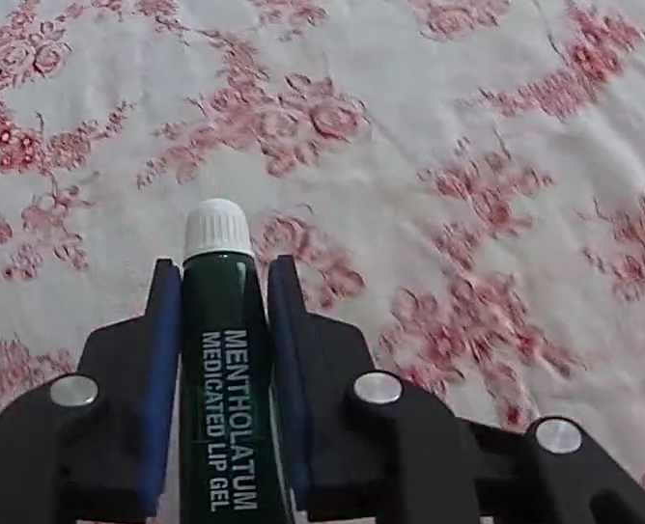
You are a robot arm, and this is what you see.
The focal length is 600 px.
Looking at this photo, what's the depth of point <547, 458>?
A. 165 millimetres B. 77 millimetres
B
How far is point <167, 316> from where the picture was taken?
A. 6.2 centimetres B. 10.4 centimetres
B
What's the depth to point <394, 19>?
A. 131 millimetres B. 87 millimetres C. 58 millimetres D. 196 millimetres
D
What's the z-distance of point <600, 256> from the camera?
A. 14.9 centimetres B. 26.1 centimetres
A
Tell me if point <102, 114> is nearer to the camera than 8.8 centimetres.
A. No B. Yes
A
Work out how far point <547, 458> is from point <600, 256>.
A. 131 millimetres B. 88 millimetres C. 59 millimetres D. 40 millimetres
B
